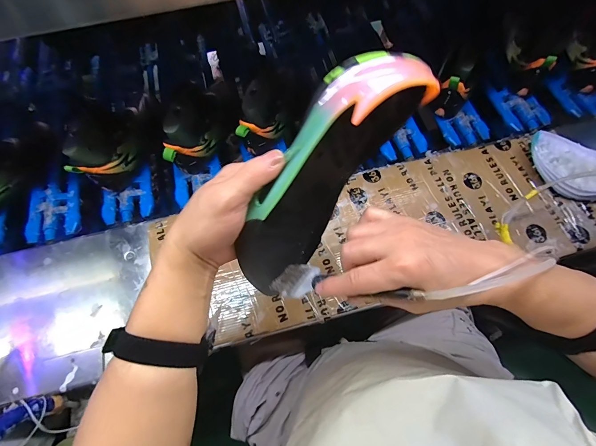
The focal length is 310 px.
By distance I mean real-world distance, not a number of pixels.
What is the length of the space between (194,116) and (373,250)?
443mm

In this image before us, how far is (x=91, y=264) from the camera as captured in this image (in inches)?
20.37

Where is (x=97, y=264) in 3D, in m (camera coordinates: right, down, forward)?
(-0.337, 0.069, 0.518)

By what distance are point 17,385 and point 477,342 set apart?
73.2 cm

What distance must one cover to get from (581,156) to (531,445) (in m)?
0.597

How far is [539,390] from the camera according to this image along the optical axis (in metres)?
0.249

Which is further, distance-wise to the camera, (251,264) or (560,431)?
(251,264)

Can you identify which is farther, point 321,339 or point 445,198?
point 321,339

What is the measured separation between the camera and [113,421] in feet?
0.786

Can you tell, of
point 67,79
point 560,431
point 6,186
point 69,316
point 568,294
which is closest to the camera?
point 560,431

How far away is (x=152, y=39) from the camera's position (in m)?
0.717

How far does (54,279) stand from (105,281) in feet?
0.276

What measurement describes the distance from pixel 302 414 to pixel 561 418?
0.755 feet

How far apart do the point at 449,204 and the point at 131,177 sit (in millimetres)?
602

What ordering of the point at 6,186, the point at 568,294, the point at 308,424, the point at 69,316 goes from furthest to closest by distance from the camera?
the point at 6,186, the point at 69,316, the point at 308,424, the point at 568,294

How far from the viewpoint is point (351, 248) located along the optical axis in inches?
10.67

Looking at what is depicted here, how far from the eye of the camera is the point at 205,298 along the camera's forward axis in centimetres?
28.7

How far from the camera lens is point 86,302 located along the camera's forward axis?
492mm

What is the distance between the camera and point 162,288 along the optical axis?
265 mm

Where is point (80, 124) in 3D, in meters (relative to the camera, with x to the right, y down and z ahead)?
(-0.364, -0.166, 0.517)

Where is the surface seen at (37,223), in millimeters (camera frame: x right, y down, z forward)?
(-494, 0, 586)

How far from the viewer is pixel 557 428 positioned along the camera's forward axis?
20.8 cm

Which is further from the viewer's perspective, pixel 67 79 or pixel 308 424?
pixel 67 79
